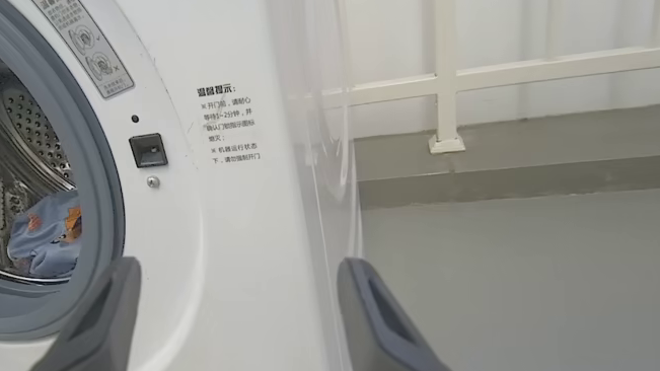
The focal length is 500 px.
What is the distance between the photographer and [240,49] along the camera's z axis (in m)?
0.25

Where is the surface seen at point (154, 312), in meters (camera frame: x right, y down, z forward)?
(-0.133, 0.100, 0.363)

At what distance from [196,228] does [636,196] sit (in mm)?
966

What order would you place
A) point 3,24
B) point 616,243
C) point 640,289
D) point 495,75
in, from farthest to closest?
1. point 495,75
2. point 616,243
3. point 640,289
4. point 3,24

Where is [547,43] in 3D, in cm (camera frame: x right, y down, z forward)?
(41.5, -27.3, 104.4)

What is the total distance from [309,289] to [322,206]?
0.06 meters

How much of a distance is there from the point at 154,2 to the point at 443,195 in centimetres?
89.7

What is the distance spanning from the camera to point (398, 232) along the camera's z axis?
1022 mm

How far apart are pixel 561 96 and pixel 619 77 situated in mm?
112

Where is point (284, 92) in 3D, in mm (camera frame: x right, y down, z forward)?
(-24, -50, 269)

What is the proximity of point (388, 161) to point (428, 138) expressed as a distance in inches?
4.93

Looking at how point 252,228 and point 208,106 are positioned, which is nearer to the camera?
point 208,106

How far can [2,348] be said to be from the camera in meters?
0.41

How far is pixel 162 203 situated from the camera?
320mm

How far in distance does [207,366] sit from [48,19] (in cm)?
26.6

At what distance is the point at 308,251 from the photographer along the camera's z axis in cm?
30.9

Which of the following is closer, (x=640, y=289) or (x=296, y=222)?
(x=296, y=222)

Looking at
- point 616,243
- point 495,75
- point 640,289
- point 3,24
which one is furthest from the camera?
point 495,75

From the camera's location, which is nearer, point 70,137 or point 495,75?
point 70,137

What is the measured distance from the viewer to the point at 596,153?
1047mm

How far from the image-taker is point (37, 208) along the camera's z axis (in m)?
0.51

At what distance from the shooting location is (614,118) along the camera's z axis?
3.854 feet

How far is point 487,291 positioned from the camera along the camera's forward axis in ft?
2.77
